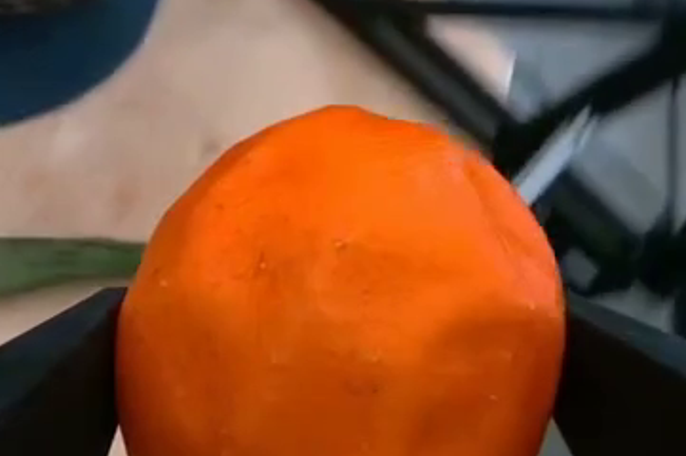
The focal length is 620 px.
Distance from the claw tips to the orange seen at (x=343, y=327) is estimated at 36 millimetres.
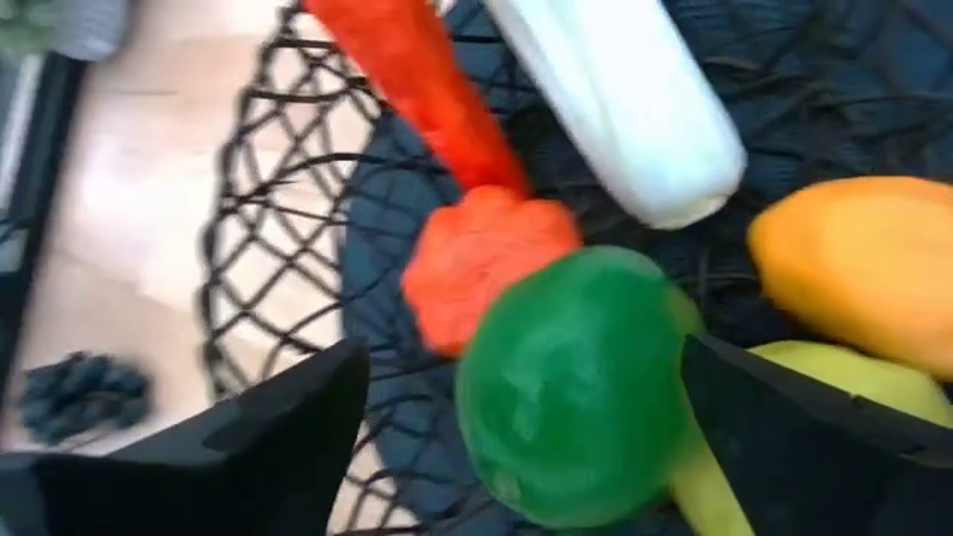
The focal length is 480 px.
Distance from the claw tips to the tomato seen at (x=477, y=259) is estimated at 75 millimetres.
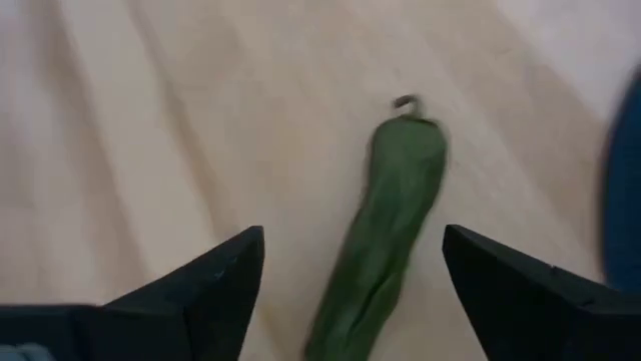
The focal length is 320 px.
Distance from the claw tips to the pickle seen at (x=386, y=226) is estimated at 24 millimetres.
